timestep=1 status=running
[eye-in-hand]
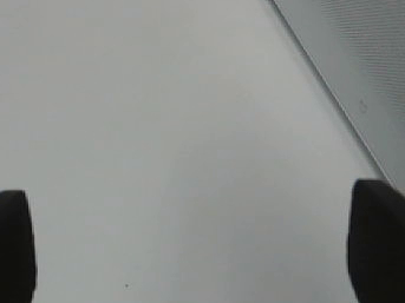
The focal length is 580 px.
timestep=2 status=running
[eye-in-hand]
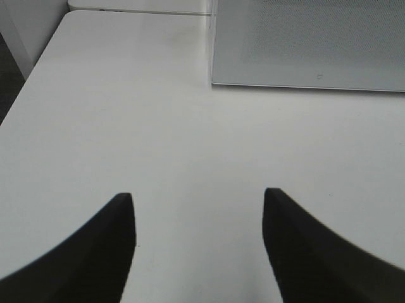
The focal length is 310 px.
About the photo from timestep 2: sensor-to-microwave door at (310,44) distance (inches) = 18.4
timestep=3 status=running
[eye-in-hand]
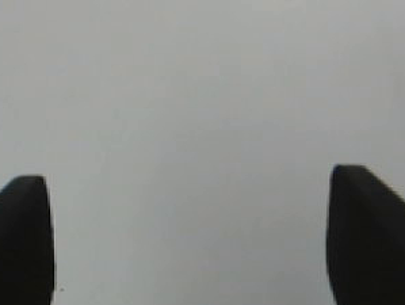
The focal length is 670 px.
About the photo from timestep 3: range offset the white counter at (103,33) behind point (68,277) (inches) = 3.9
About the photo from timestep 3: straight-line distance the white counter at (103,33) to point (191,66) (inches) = 2.8
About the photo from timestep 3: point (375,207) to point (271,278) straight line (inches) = 11.2
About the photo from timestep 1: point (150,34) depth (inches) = 19.9
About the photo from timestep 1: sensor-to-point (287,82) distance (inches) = 18.7
